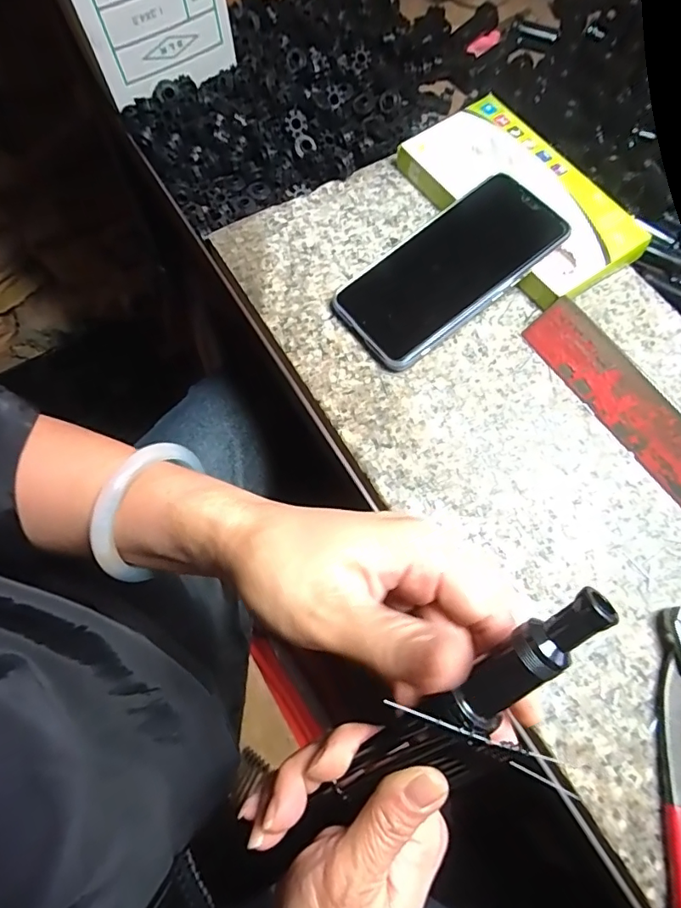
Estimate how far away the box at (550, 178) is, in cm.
37.2
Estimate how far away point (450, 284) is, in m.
0.336
